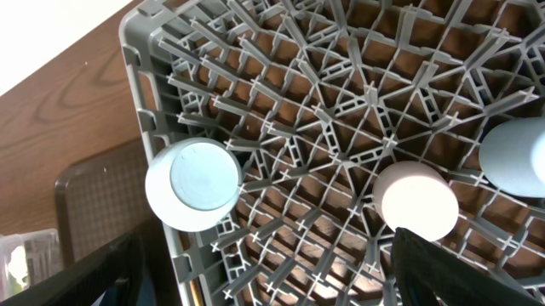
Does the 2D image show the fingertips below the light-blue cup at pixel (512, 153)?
Yes.
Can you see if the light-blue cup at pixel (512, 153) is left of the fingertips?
No.
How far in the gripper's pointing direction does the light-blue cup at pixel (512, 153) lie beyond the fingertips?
Approx. 13.4 cm.
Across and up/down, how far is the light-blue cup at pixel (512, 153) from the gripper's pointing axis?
19.8 cm to the right / 2.4 cm down.
